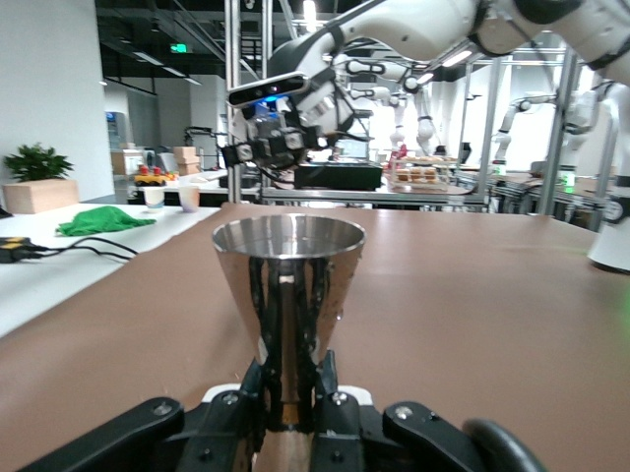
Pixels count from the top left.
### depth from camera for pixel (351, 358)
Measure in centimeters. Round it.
42 cm

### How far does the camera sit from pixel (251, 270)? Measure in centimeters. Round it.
10 cm

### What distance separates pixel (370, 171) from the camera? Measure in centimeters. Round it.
205 cm

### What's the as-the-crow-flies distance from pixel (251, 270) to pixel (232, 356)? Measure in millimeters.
350 mm

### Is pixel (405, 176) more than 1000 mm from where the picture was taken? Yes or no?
Yes

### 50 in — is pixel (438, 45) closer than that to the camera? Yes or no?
Yes

